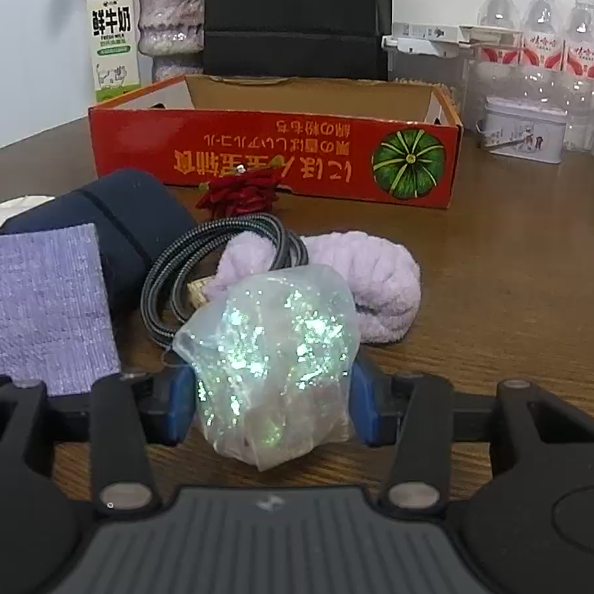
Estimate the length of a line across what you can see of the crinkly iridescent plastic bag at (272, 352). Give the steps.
True span ≈ 5.2 cm
Endpoints: (246, 276), (308, 452)
Span in pixels = sqrt((308 - 246)^2 + (452 - 276)^2) = 187 px
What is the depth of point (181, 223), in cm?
30.1
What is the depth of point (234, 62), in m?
0.661
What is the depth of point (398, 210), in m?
0.386
